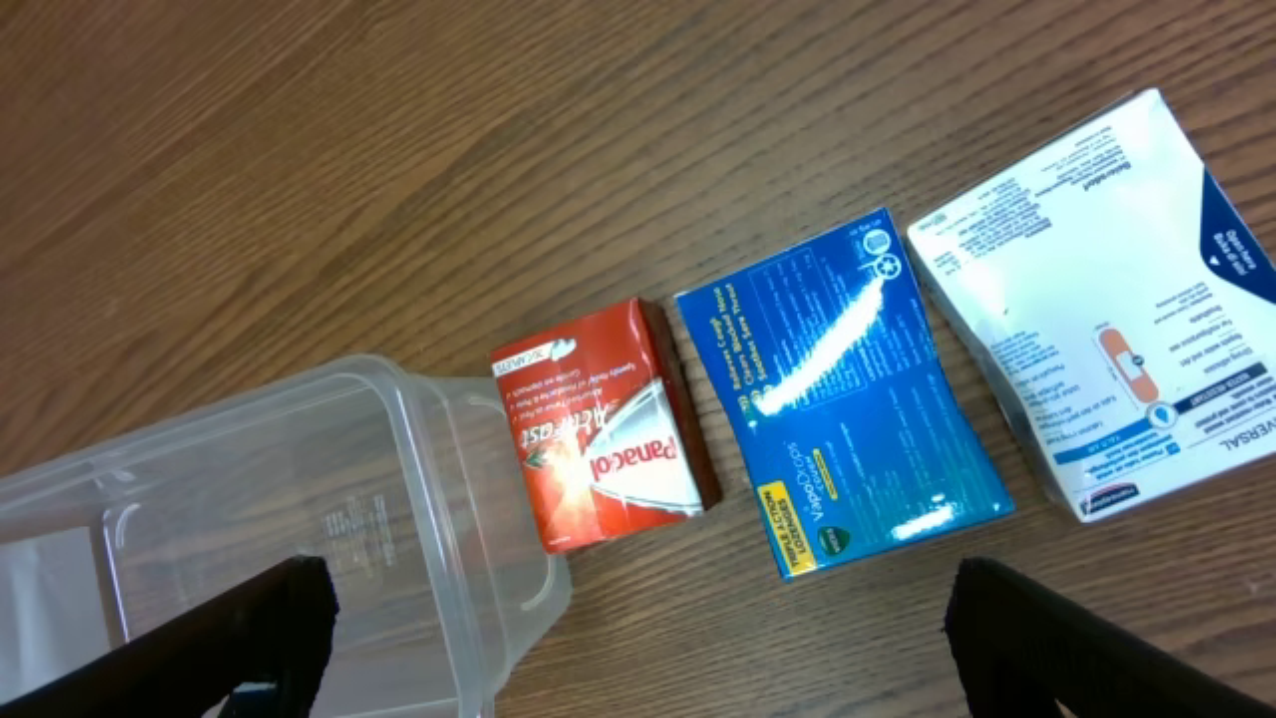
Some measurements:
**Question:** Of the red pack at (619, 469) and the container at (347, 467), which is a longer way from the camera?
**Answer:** The more distant is the container.

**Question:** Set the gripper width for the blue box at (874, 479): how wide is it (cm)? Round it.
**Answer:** 7 cm or so.

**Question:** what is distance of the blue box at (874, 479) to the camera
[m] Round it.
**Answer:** Close to 0.22 m.

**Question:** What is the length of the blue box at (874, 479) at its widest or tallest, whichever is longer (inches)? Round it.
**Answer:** 4 in.

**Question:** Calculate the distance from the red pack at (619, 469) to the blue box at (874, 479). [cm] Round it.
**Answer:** About 9 cm apart.

